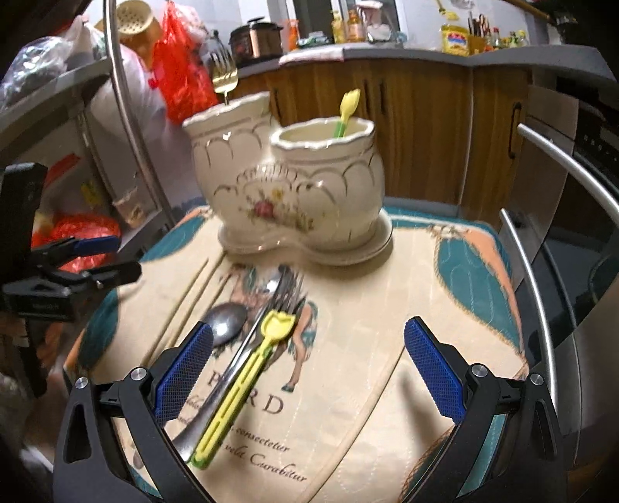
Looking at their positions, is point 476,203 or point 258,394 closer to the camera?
point 258,394

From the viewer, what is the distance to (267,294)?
209 mm

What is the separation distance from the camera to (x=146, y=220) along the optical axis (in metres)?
0.490

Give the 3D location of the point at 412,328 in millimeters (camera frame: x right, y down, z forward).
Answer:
(48, 34, 102)

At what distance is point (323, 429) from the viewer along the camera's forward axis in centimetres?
11.8

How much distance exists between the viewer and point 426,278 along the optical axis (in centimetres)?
19.1

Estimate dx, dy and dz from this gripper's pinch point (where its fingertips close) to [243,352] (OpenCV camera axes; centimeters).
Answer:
(-5.2, 3.7, 3.8)

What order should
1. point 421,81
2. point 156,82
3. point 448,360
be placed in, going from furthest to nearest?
point 421,81
point 156,82
point 448,360

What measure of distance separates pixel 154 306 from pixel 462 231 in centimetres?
34.7

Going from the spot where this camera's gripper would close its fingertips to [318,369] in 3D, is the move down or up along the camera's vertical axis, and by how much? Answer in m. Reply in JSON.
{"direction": "down", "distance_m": 0.041}

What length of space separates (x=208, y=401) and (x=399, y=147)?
3.453 ft

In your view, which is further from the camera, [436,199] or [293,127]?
[436,199]

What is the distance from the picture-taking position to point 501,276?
175 millimetres

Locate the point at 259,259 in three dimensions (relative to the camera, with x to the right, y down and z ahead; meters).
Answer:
(-0.053, 0.004, 0.243)

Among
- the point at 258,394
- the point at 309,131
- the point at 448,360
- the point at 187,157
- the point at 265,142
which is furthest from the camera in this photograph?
the point at 187,157

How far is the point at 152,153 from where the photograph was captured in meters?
0.714

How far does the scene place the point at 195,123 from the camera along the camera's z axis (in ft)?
0.488

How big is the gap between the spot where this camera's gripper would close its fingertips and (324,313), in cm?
5.7

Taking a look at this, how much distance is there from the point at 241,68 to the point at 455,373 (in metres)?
1.224

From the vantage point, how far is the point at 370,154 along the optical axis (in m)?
0.158

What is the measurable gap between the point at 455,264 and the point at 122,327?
0.353 m

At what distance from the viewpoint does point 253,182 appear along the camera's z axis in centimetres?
17.9

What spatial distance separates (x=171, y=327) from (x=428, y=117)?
3.414 ft

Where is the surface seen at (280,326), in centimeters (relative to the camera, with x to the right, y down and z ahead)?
(-2.3, 5.4, 17.9)

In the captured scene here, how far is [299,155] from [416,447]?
200mm

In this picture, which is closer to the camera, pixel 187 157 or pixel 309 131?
pixel 309 131

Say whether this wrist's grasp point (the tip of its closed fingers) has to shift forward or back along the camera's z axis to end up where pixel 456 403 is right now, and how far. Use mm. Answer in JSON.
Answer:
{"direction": "back", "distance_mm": 73}
